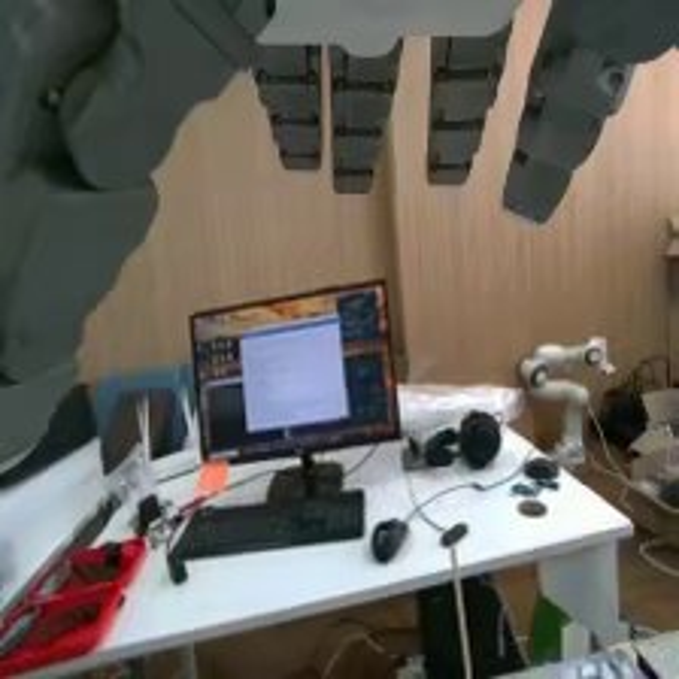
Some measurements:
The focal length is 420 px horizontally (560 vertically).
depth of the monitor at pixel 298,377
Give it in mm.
About 1096 millimeters from the camera.
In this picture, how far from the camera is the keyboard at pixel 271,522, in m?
Around 0.961 meters.
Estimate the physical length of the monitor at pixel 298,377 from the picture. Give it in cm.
Roughly 52.5 centimeters at its longest.
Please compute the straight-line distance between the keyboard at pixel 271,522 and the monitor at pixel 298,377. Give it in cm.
About 28.4 centimeters.
